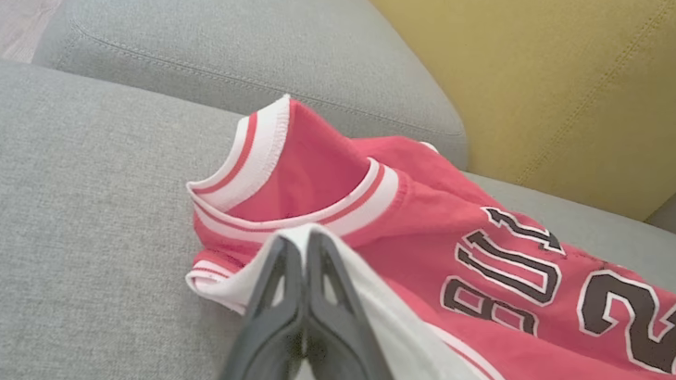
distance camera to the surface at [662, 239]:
53.4 centimetres.
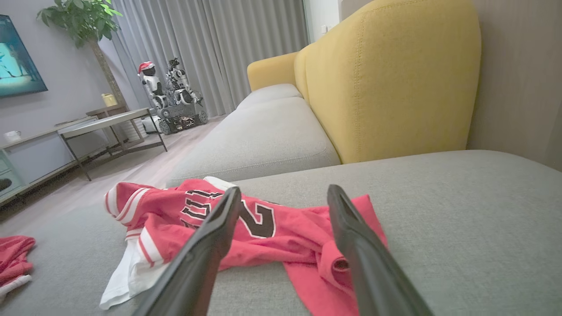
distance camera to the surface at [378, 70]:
46.4 centimetres.
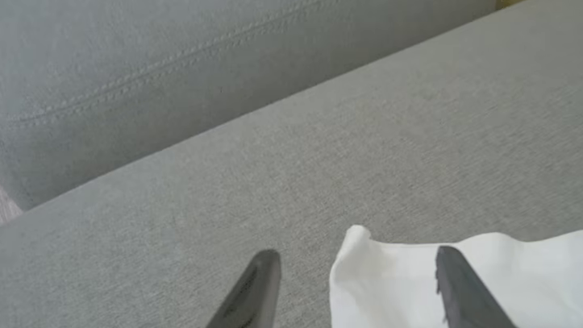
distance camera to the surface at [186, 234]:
21.2 centimetres.
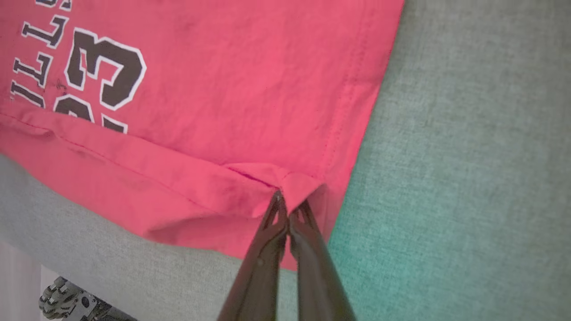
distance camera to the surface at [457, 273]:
10.4 centimetres.
